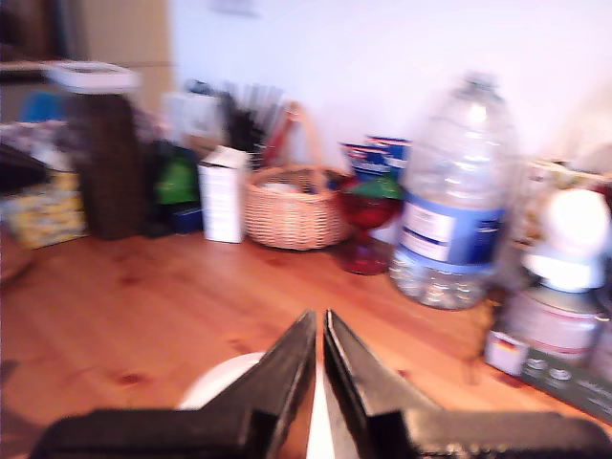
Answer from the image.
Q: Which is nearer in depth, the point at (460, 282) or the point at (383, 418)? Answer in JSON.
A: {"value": "point at (383, 418)"}
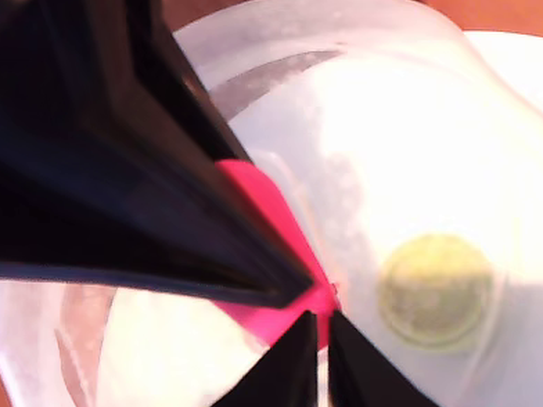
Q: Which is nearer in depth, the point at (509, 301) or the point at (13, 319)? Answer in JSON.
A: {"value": "point at (509, 301)"}
